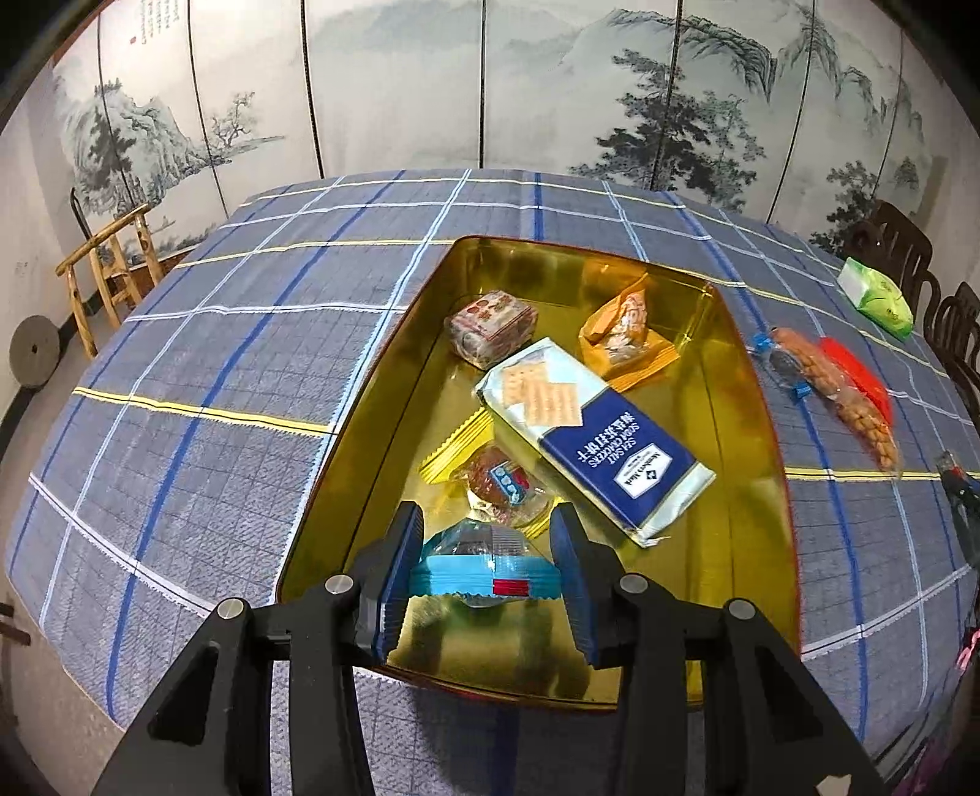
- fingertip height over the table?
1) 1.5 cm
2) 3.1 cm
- 2) 3.1 cm
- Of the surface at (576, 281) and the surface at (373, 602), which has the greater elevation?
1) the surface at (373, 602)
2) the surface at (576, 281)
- 1) the surface at (373, 602)
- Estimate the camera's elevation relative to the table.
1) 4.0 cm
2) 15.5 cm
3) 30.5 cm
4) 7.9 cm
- 2) 15.5 cm
